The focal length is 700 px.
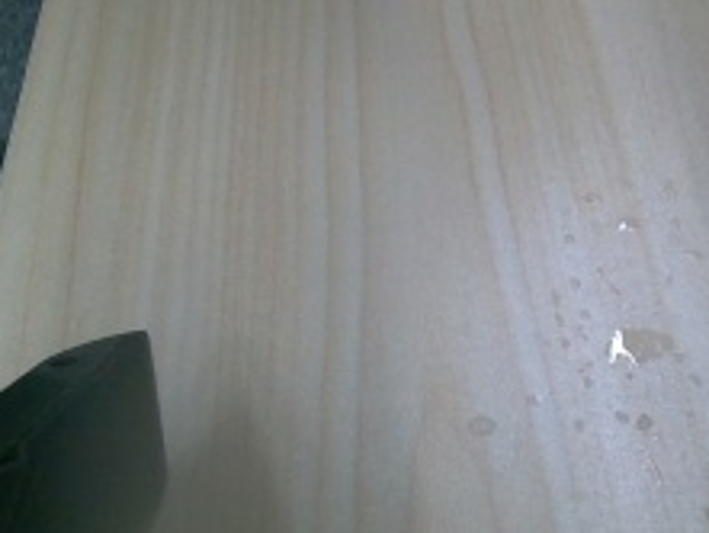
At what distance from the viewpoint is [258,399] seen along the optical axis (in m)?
0.104

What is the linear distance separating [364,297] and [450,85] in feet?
0.156

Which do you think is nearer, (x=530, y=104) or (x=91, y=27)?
(x=530, y=104)

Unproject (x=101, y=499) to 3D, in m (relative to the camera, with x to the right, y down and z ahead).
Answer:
(-0.026, 0.025, 0.075)

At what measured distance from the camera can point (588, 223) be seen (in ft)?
0.371

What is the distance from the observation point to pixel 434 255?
0.113 m

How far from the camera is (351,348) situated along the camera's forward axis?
0.348 ft

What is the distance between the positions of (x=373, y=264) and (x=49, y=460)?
0.059 metres

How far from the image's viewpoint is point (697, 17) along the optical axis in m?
0.135

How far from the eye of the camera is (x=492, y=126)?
0.126 m

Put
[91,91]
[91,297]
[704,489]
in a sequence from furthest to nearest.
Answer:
1. [91,91]
2. [91,297]
3. [704,489]

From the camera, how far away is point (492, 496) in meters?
0.092

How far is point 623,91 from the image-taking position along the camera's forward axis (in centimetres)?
12.7

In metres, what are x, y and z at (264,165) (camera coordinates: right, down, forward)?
(-0.015, -0.018, 0.127)

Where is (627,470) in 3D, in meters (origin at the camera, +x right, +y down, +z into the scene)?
(0.038, 0.028, 0.091)

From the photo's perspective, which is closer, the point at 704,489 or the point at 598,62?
the point at 704,489

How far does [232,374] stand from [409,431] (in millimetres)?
28

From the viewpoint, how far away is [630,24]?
0.136 m

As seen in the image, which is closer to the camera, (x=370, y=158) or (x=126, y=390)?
(x=126, y=390)

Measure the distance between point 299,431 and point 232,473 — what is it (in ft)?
0.035

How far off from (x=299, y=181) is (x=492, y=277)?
0.038 meters

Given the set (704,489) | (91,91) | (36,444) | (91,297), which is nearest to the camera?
(36,444)

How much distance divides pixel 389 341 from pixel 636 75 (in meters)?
0.071
